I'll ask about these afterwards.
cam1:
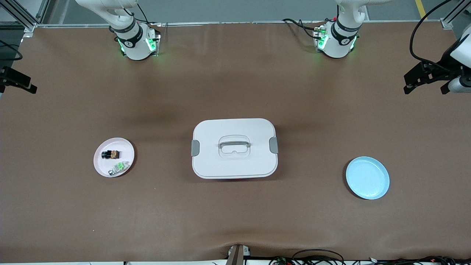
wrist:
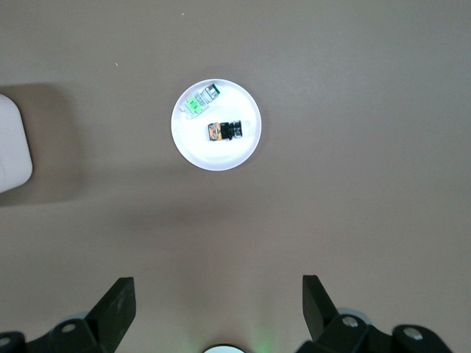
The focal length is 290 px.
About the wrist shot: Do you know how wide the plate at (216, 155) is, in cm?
About 18.5 centimeters, judging by the image.
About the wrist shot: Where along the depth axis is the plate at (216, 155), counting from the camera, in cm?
Roughly 60.5 centimeters.
